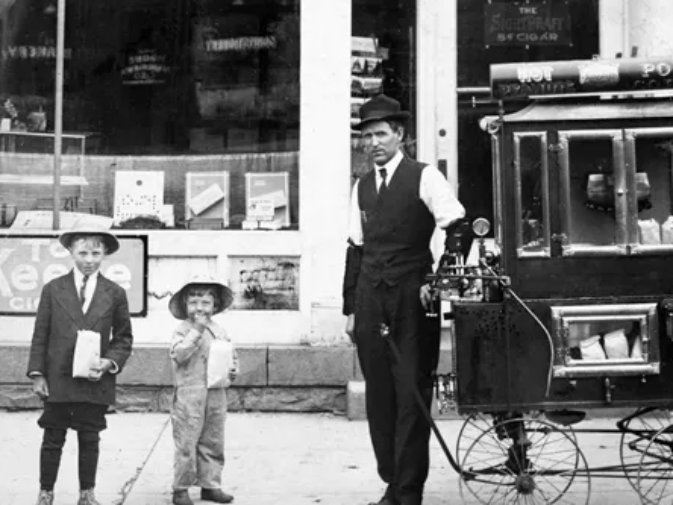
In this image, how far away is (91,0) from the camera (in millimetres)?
10465

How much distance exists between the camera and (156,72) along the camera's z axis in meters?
10.5

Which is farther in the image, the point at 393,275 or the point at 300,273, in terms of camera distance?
the point at 300,273

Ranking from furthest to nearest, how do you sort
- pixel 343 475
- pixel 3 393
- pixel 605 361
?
pixel 3 393 > pixel 343 475 > pixel 605 361

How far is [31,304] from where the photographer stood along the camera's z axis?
33.0 feet

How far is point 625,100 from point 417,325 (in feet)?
5.25

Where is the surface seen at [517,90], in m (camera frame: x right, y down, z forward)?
(0.91, -0.82, 6.53)

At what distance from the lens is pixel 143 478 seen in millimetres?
8003

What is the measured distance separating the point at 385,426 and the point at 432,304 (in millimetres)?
753

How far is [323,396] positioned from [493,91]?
12.8 ft

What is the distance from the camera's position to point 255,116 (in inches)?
408

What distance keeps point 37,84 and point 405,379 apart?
4962 millimetres

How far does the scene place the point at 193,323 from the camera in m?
7.36

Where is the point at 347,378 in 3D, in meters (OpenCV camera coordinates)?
(0.09, 0.95, 9.81)

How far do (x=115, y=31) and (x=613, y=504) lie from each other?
5.61 metres

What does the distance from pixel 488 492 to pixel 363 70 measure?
411 centimetres

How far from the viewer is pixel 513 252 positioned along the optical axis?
658 cm

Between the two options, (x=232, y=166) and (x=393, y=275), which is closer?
(x=393, y=275)

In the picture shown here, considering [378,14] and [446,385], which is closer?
[446,385]

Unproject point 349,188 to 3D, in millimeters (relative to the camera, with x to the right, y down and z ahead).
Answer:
(100, -495, 10079)

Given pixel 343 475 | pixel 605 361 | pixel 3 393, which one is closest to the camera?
pixel 605 361

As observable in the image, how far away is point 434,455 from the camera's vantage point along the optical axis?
858cm

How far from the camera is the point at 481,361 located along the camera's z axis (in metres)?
6.56
